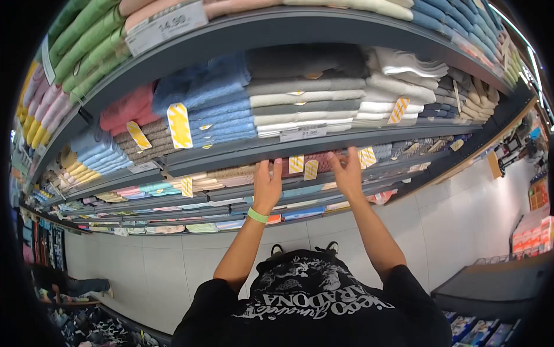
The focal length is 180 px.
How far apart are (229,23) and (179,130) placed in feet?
0.67

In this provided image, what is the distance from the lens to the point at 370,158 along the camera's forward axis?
507mm

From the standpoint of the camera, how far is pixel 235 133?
0.37 meters

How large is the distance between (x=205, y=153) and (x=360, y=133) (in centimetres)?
37.6

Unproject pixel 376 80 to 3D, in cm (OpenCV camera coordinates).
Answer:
(16.7, -15.9, 24.5)

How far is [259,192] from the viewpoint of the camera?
0.41 m

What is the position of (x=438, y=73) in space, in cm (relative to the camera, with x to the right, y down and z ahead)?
(31.0, -19.7, 20.2)

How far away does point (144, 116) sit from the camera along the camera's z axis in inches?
11.81

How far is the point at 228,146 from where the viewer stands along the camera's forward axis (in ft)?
1.33

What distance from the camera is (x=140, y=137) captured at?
0.32 meters

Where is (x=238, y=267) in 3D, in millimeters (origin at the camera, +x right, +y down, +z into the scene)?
(-92, 216, 370)

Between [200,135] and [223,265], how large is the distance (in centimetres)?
29.8

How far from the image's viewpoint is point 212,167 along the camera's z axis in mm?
479

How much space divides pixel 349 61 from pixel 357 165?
0.25m

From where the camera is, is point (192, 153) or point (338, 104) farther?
point (192, 153)

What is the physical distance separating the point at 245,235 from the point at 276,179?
5.88 inches

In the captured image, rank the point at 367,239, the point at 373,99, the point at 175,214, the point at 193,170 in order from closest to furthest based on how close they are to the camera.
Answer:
the point at 373,99
the point at 367,239
the point at 193,170
the point at 175,214

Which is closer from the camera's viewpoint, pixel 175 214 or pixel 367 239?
pixel 367 239

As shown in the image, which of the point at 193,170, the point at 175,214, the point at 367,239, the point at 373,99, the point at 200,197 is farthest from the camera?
the point at 175,214

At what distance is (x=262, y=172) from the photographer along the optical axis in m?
0.41

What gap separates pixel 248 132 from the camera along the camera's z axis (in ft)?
1.21

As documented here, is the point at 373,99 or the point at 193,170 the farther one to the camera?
the point at 193,170

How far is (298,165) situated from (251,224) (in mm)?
195
